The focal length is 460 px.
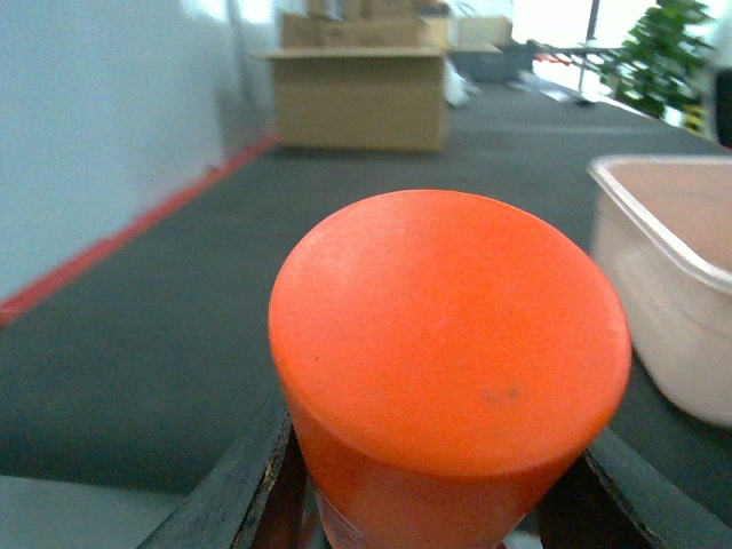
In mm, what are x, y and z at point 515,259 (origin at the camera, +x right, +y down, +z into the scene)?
(20, -4, 65)

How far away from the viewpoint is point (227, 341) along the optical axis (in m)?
0.51

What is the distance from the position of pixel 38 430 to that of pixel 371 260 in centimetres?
47.9

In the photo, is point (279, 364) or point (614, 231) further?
point (614, 231)

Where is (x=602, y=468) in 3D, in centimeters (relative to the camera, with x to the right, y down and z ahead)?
(3.4, 2.7, 7.0)

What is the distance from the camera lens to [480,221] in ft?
0.23

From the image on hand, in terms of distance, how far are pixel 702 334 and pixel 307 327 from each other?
14.86 inches

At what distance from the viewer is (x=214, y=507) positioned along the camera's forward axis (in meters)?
0.06

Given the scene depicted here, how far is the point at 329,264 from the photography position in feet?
0.21

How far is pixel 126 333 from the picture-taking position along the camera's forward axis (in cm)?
52.3

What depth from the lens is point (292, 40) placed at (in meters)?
1.19

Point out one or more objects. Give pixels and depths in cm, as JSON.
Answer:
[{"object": "pale pink box", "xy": [675, 276], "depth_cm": 35.9}, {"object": "orange cylindrical capacitor", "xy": [448, 332], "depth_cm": 6.0}]

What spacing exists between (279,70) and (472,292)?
1.28 metres

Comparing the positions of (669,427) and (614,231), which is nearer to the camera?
(669,427)

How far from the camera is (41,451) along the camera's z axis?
404 millimetres

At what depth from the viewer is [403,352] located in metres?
0.06

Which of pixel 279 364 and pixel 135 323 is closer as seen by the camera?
pixel 279 364

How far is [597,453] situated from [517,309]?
0.098ft
